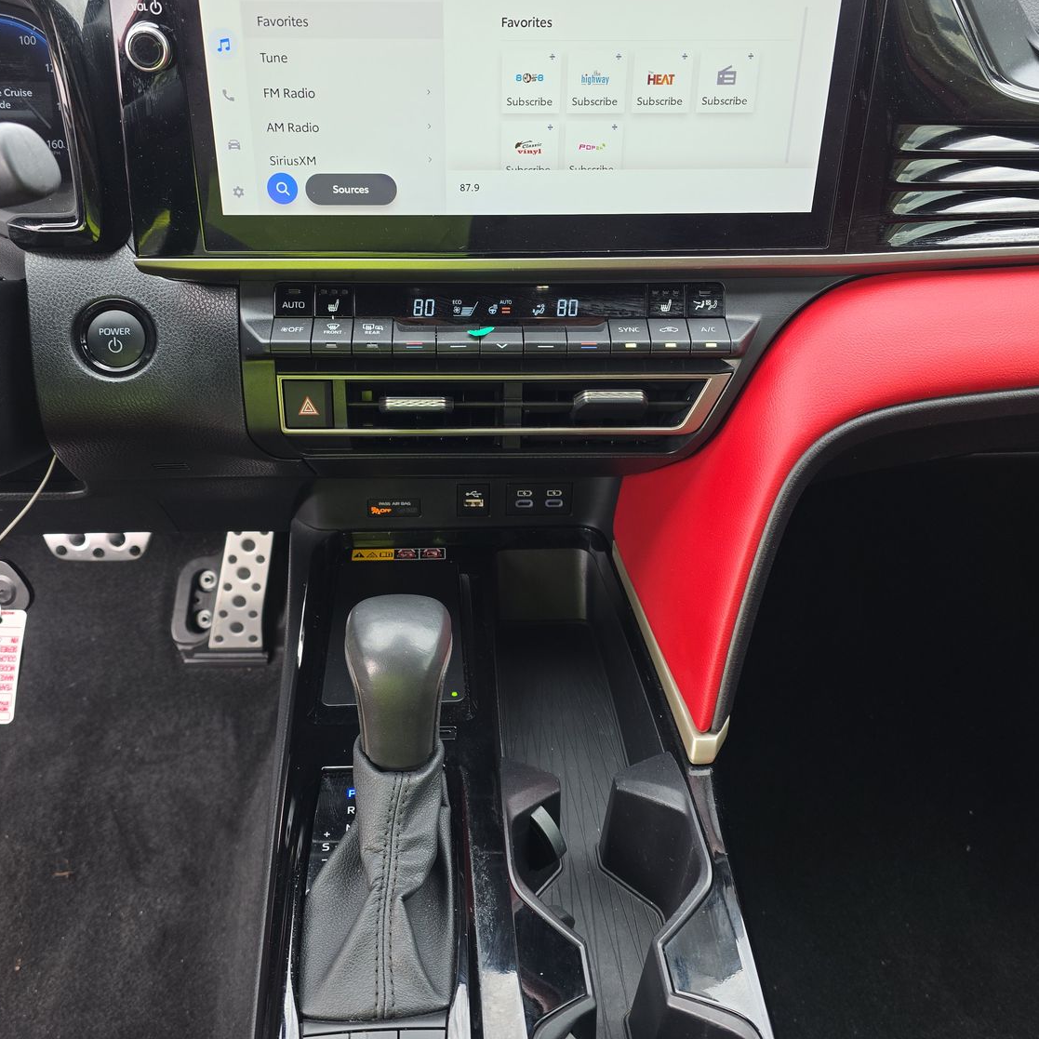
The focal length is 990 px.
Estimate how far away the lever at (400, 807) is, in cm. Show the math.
Edges: (377, 597), (374, 1020)
Real span ≈ 18.0 cm
Apparent span = √((377 - 374)² + (1020 - 597)²) = 423 px
Depth = focal length · real span / apparent span = 990 · 18.0 / 423 = 42.1 cm
